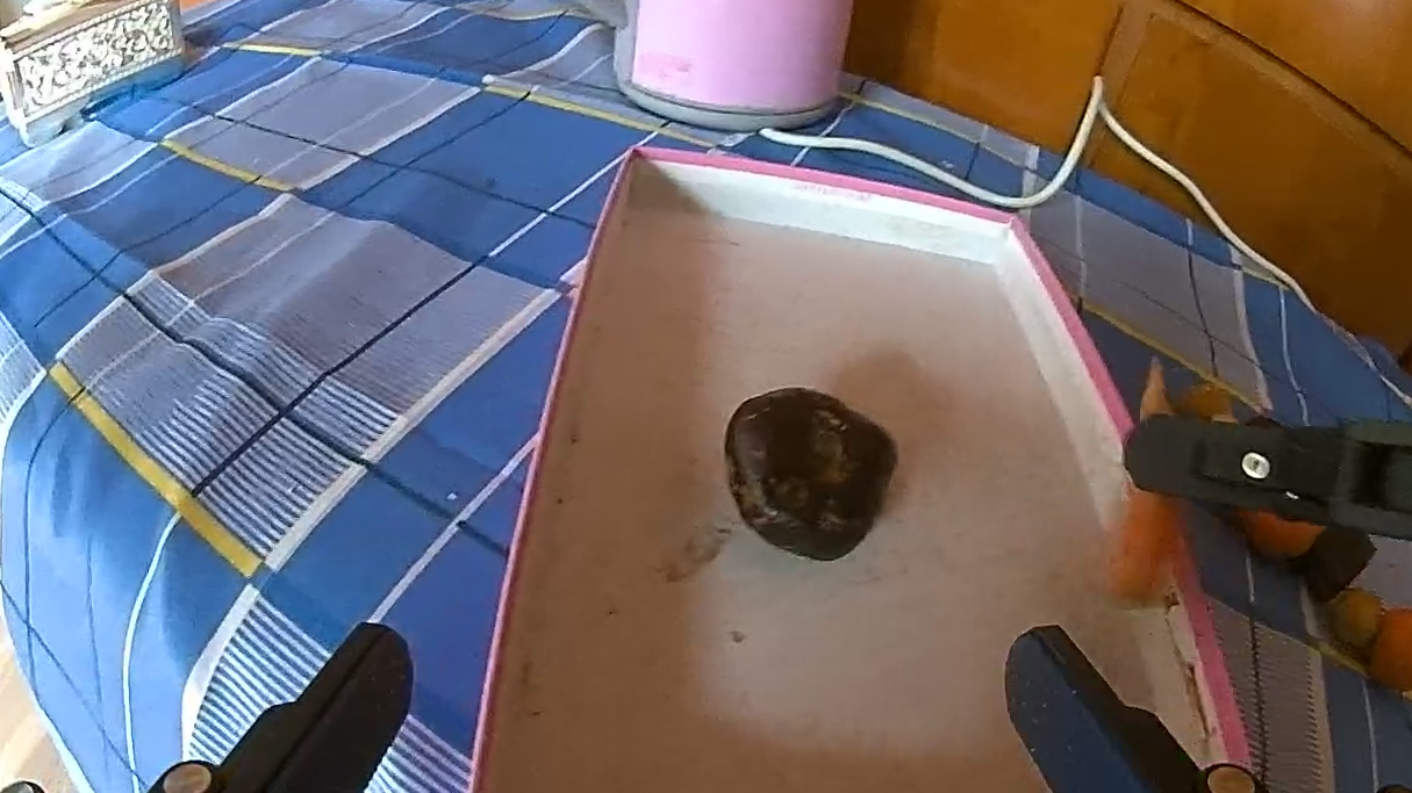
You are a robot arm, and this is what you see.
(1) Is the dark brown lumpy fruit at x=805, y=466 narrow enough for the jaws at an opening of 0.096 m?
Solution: Yes.
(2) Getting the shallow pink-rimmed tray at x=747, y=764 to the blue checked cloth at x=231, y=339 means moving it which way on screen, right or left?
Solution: Left.
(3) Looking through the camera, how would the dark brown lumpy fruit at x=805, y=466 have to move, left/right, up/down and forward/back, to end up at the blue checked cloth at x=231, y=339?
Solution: Left 0.20 m / up 0.04 m / forward 0.04 m.
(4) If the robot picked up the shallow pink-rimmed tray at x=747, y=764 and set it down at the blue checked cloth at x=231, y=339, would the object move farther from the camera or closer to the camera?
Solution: Farther.
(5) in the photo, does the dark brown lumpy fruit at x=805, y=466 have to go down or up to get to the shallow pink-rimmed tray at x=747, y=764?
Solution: Down.
